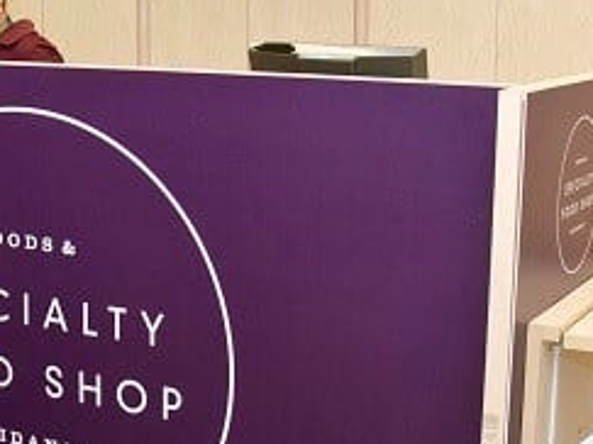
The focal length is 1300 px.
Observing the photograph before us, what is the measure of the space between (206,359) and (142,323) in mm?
166

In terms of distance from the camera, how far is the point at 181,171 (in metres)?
2.72

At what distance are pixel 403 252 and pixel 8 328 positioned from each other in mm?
987

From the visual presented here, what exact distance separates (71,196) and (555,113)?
104 centimetres

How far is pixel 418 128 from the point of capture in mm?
2474

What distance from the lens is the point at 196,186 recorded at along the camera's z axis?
271 cm

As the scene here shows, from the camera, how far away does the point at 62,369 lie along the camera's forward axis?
2.91 m

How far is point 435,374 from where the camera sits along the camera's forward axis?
8.30ft

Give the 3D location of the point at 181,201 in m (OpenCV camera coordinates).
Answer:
(-0.24, -0.04, 2.73)

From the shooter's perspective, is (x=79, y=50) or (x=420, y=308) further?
(x=79, y=50)

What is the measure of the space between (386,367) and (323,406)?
0.16 metres

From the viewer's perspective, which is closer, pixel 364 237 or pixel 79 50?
pixel 364 237

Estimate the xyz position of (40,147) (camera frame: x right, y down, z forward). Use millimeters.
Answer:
(-571, -165, 2867)

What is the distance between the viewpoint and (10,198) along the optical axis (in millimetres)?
2921

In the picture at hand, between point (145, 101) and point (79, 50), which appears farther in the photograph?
point (79, 50)

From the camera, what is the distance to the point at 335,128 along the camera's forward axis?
101 inches

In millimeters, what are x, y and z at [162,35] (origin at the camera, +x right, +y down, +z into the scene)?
(-511, -713, 4940)

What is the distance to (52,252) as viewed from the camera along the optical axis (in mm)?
2884

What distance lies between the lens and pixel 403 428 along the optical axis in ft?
8.42

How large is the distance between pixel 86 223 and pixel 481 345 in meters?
0.90

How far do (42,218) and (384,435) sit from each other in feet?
2.95
